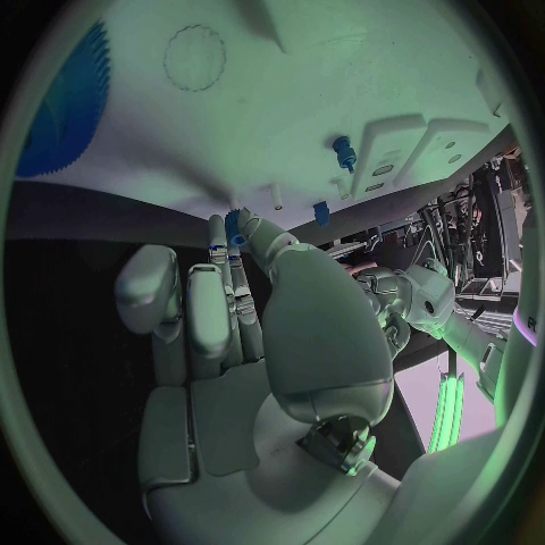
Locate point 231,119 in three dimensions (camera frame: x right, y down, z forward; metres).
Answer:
(-0.019, -0.061, 0.061)

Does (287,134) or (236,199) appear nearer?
(287,134)

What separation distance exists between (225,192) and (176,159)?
52 mm

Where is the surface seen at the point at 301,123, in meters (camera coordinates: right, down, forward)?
(0.019, -0.070, 0.072)

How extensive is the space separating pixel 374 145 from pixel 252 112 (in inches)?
3.58

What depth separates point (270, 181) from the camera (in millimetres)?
123

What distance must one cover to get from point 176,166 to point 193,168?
1.1cm

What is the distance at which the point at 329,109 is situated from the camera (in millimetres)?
64

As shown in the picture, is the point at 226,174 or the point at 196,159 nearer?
the point at 196,159

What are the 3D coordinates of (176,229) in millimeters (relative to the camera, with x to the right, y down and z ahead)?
(-110, -41, 162)

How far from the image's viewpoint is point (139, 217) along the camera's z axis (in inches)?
4.35

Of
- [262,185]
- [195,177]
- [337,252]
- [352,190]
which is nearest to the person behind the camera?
[195,177]

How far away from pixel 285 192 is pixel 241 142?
0.261ft

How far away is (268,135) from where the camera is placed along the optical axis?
0.253 feet

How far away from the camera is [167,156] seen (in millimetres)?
65

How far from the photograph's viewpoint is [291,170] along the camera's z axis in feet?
0.381

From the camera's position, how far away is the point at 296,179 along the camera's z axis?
0.130m

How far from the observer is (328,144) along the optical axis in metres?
0.092

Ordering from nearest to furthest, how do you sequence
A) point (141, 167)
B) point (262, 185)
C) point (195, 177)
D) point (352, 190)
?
point (141, 167), point (195, 177), point (262, 185), point (352, 190)

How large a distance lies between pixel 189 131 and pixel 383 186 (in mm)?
219

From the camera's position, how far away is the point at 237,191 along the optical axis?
124 mm

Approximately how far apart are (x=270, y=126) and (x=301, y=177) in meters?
0.064

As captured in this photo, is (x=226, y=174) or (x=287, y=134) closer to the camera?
(x=287, y=134)
